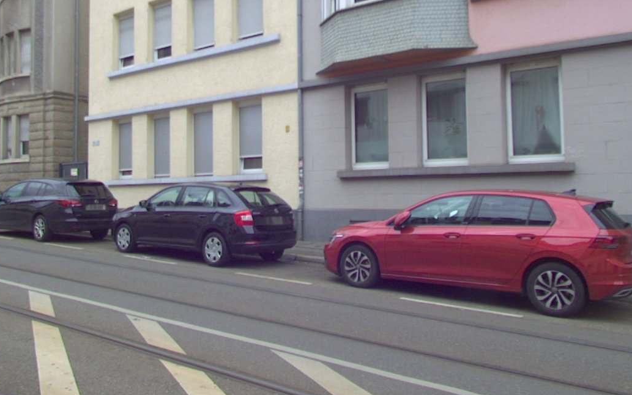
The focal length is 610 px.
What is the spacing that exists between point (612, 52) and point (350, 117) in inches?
205

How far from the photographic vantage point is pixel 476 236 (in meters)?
8.05

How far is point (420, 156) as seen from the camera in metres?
12.7

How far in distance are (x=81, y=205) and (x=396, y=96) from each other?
24.4 ft

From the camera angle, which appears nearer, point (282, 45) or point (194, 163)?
point (282, 45)

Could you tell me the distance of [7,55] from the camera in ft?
73.9

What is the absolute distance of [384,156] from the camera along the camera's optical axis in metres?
13.5

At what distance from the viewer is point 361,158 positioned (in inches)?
542

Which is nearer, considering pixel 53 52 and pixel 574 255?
pixel 574 255

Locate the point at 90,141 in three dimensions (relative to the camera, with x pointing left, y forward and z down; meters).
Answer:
(8.63, 22.50, -2.06)

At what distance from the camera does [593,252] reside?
730 centimetres

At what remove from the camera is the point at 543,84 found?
11858 mm

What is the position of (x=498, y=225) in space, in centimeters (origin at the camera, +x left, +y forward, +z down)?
(-225, 800, 33)

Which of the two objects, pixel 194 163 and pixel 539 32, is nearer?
pixel 539 32

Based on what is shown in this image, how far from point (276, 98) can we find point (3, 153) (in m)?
13.6

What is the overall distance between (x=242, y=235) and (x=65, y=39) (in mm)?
15247

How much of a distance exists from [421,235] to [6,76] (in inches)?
778

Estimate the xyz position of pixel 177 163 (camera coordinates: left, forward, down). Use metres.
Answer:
(3.87, 16.63, -0.91)

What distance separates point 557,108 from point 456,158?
1.99 meters

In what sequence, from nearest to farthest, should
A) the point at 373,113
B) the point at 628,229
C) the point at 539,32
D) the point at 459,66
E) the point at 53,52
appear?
the point at 628,229, the point at 539,32, the point at 459,66, the point at 373,113, the point at 53,52

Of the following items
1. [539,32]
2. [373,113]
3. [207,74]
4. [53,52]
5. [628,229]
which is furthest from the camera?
[53,52]

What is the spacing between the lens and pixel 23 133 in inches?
868

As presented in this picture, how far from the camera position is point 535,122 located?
12.0 meters
